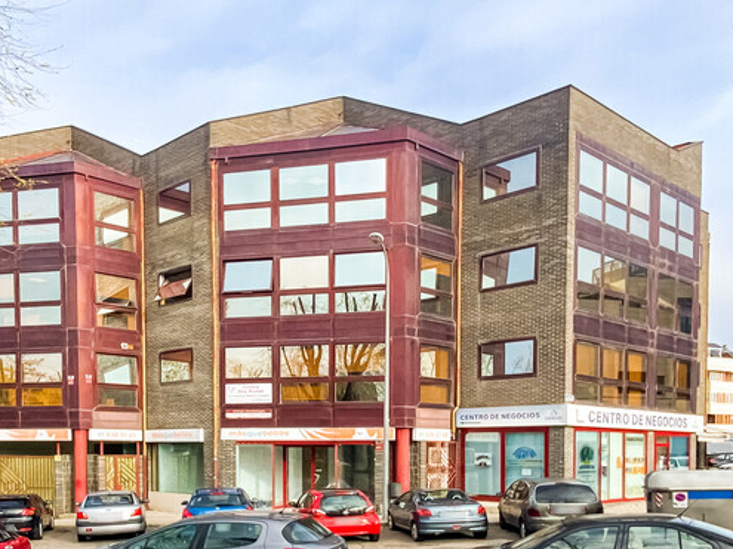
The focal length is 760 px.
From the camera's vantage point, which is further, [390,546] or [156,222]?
[156,222]

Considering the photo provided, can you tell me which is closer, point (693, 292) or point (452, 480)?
point (452, 480)

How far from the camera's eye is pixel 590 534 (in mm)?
10324

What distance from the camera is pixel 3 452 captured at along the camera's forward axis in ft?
101

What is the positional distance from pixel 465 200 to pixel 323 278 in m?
6.36

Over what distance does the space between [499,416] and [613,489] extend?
4.96 m

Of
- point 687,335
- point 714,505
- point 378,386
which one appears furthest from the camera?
point 687,335

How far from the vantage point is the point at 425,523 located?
18796mm

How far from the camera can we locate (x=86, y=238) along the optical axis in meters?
29.3

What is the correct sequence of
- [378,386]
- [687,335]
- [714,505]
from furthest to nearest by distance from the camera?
1. [687,335]
2. [378,386]
3. [714,505]

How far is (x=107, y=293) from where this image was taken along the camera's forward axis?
2987cm

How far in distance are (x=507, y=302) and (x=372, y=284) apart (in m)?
4.92

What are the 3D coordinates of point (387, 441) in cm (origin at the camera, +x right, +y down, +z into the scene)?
(63, 512, 2309)

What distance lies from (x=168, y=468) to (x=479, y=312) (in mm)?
13672

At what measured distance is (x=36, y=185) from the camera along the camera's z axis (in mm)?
29536

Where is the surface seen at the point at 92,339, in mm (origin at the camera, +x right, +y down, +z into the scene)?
(-10623, 2520, 28930)

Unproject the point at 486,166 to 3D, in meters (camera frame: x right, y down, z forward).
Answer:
(4.43, -3.99, 28.74)

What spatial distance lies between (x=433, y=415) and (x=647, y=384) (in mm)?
8771

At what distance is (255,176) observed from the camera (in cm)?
2814

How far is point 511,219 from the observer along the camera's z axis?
2770 cm

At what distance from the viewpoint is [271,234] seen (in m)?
27.6

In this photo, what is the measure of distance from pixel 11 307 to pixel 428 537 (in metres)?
19.2

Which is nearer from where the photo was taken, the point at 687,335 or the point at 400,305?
the point at 400,305
